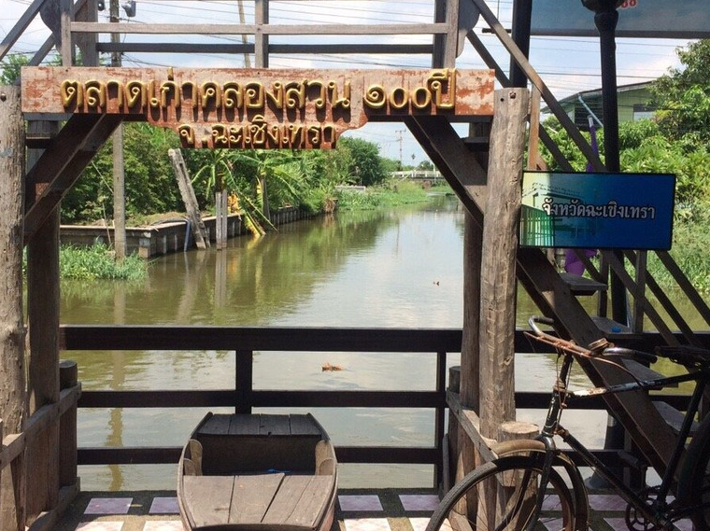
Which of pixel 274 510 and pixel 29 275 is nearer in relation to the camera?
pixel 274 510

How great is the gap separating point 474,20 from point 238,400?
3.01 m

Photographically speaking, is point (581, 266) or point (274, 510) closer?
point (274, 510)

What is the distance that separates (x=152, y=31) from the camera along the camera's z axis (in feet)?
16.6

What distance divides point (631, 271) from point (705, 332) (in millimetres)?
13054

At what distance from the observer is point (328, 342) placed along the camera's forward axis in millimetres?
5881

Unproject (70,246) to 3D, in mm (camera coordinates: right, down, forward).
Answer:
(-8472, -556, 24769)

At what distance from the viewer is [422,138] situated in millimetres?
4899

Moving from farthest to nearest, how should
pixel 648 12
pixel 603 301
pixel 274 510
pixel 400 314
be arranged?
pixel 400 314 > pixel 648 12 > pixel 603 301 > pixel 274 510

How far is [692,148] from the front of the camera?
91.2ft

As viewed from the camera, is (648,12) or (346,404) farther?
(648,12)

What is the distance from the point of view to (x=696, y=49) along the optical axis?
28.7 meters

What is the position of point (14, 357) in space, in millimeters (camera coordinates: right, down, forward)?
(-1880, 511, 4578)

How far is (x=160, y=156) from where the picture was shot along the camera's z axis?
32.3 m

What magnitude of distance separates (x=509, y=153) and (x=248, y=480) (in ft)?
7.72

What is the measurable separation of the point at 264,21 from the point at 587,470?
476cm

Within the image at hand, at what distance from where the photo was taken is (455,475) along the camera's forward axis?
5.65 meters

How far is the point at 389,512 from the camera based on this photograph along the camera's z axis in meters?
5.64

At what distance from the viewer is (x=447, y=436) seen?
5926mm

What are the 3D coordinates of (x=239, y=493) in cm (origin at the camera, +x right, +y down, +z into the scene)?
(-64, 126, 466)

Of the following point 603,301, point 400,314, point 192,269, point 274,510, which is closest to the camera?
point 274,510

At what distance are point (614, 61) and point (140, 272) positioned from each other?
18979 millimetres

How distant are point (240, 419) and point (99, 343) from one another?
1117mm
